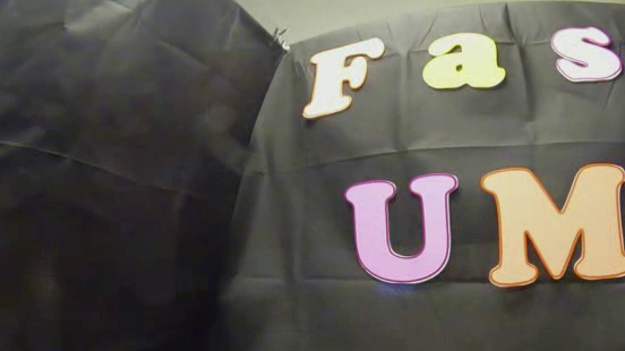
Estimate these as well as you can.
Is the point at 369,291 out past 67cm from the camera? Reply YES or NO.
YES.

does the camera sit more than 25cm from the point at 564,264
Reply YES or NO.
YES.

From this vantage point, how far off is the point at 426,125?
Approximately 94.8cm.

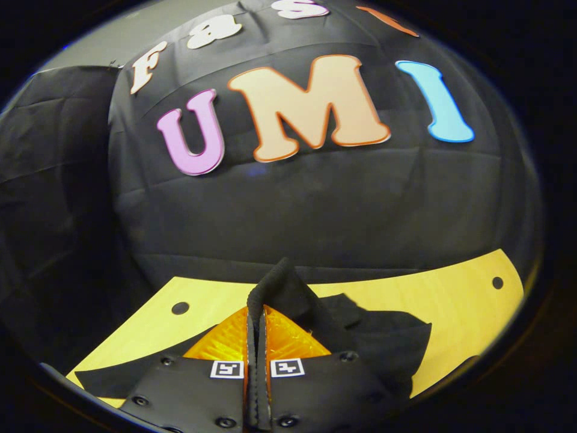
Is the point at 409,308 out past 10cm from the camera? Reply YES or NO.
YES.

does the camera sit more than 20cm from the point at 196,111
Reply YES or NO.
YES.

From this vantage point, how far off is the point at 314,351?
Approximately 7.5cm.

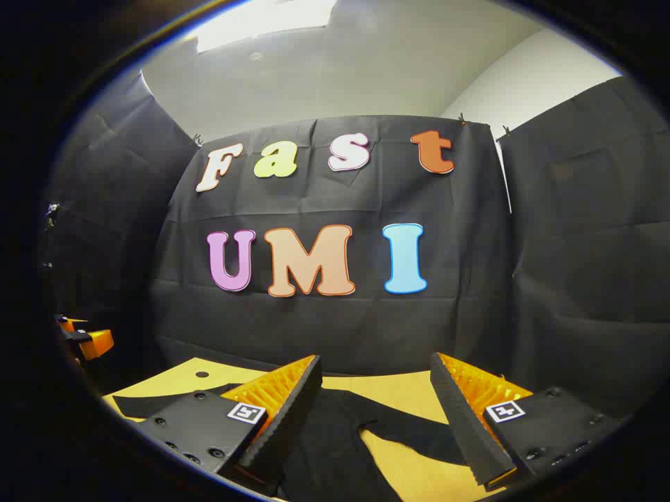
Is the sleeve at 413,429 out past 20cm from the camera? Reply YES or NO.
YES.

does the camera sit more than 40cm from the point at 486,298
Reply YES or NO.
YES.

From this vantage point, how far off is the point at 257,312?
Approximately 89.6cm.

